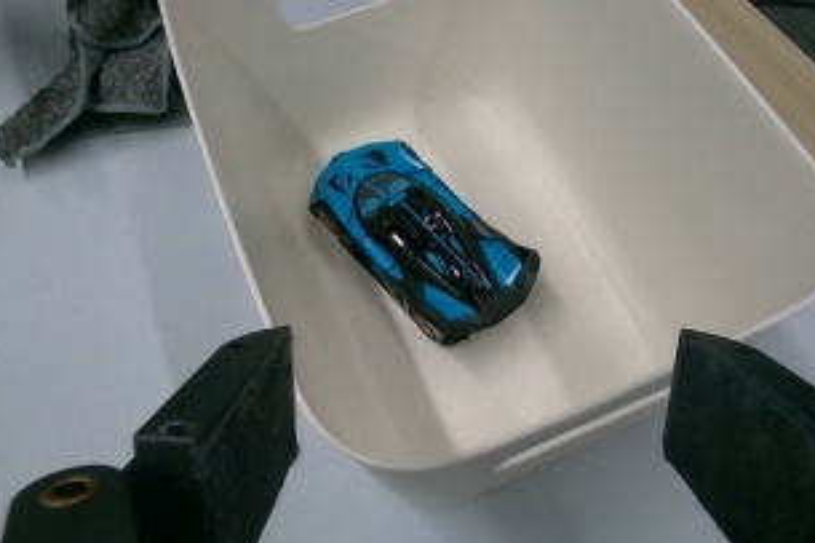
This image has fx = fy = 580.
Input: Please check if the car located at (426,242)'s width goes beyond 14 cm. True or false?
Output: false
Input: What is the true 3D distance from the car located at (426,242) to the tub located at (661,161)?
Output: Looks like 12.2 cm.
